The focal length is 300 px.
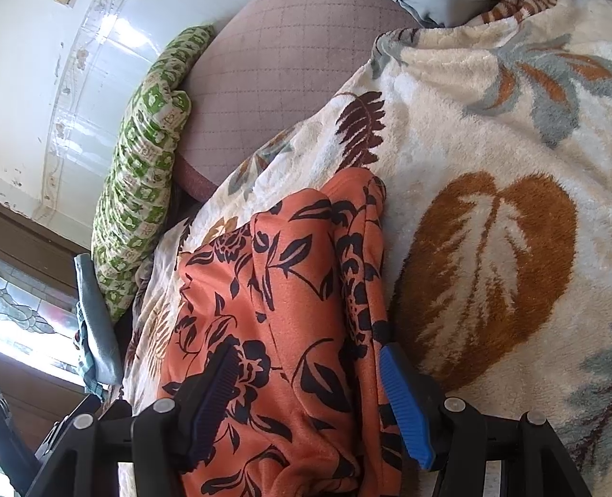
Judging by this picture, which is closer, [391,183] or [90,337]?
[391,183]

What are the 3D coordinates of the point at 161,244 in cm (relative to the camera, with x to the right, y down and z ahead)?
(-29.6, -1.2, 55.6)

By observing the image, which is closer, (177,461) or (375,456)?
(177,461)

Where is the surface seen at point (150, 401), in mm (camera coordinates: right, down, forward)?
(-252, 242, 379)

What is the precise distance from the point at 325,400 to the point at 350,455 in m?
0.029

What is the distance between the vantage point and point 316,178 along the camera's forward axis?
290 millimetres

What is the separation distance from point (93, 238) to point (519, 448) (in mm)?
796

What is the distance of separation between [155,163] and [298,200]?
1.229 ft

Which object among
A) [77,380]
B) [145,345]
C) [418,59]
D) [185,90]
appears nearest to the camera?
[418,59]

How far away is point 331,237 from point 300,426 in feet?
0.340

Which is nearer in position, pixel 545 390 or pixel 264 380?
pixel 545 390

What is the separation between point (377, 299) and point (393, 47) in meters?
0.246

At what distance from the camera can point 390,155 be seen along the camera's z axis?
0.751ft

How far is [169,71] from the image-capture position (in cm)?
38.7

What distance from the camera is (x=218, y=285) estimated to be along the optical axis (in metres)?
0.254

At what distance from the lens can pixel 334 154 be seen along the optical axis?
0.284m

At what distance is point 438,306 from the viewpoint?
15.2 centimetres

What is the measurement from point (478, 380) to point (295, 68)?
414mm

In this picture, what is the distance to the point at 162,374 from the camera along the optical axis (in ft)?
0.801

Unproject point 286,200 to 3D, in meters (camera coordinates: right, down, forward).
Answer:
(-0.013, -0.032, 0.195)

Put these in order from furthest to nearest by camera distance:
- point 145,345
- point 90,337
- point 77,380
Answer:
point 77,380
point 90,337
point 145,345

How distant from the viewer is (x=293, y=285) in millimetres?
154

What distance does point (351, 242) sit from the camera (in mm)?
161
